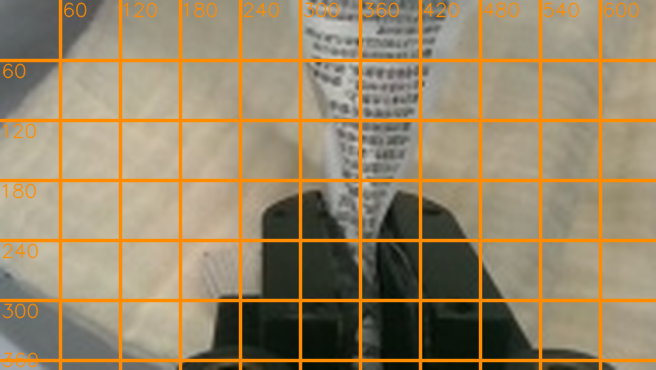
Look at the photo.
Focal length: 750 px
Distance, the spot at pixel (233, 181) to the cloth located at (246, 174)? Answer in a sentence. The spot at pixel (233, 181) and the cloth located at (246, 174) are 0.3cm apart.
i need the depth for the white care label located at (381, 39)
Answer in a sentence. From where the picture was taken, the white care label located at (381, 39) is about 9.7cm away.
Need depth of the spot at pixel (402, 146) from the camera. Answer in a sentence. Along the camera's viewing axis, the spot at pixel (402, 146) is 9.9cm out.
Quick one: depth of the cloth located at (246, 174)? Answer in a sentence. The depth of the cloth located at (246, 174) is 14.5cm.
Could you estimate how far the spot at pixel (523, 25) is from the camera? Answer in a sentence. The range from the camera to the spot at pixel (523, 25) is 14.6cm.
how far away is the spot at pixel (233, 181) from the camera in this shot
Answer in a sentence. The camera's distance to the spot at pixel (233, 181) comes out to 14.4cm.
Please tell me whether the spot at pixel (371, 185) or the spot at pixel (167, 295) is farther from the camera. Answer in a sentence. Seen from the camera, of the spot at pixel (371, 185) and the spot at pixel (167, 295) the further one is the spot at pixel (167, 295).
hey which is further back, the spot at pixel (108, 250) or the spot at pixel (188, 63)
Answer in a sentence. From the camera's viewpoint, the farther of the spot at pixel (108, 250) and the spot at pixel (188, 63) is the spot at pixel (188, 63).
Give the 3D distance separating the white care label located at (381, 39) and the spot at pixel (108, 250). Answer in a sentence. The segment joining the white care label located at (381, 39) and the spot at pixel (108, 250) has a length of 7.1cm.
